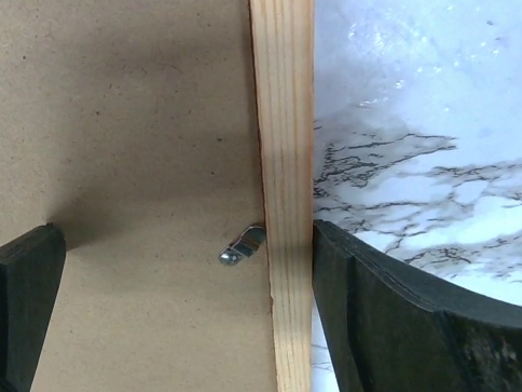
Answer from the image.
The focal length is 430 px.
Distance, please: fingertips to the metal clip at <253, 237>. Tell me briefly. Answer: Approximately 0.025 m.
